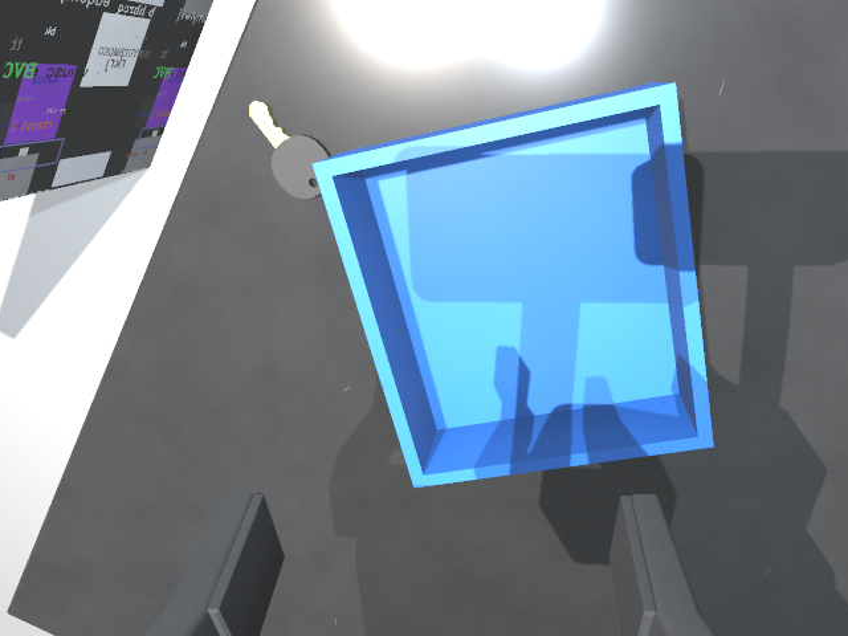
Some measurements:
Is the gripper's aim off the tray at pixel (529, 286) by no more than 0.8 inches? Nope
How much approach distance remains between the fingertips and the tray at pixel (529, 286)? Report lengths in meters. Approximately 0.158 meters.
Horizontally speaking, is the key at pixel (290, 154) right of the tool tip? Nope
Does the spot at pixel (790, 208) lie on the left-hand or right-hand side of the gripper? Right.
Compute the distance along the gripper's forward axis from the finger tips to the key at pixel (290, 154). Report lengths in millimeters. 178 millimeters along the approach axis.
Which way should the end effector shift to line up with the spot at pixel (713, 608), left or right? Right, judging by the image.
